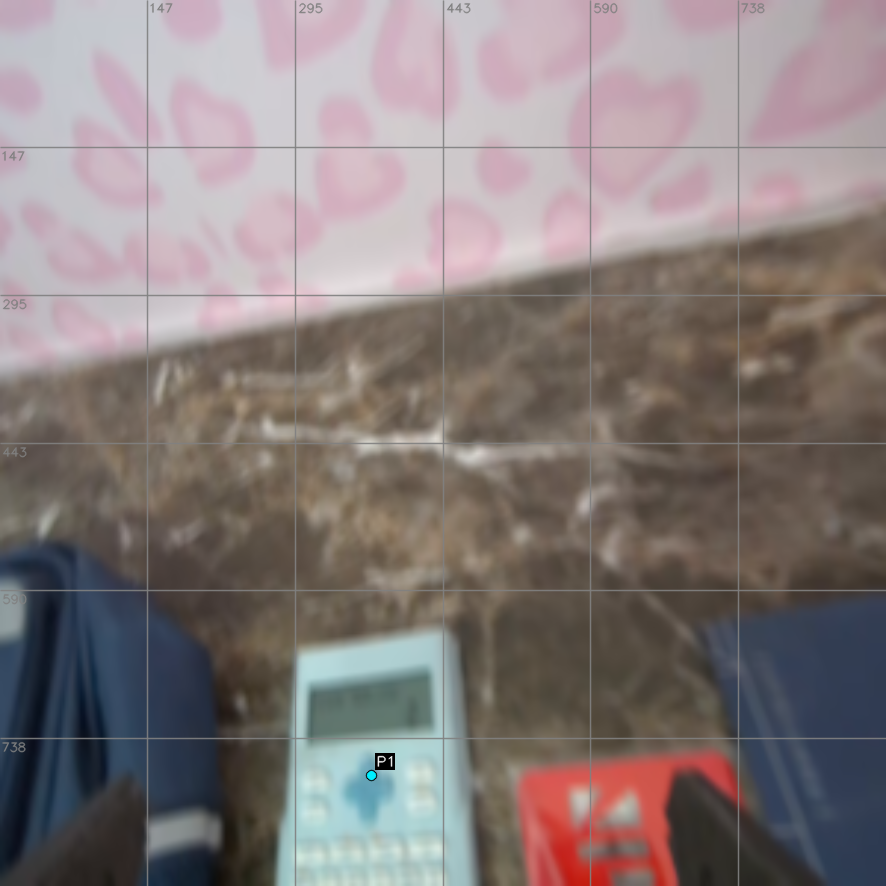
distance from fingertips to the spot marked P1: 0.14 m.
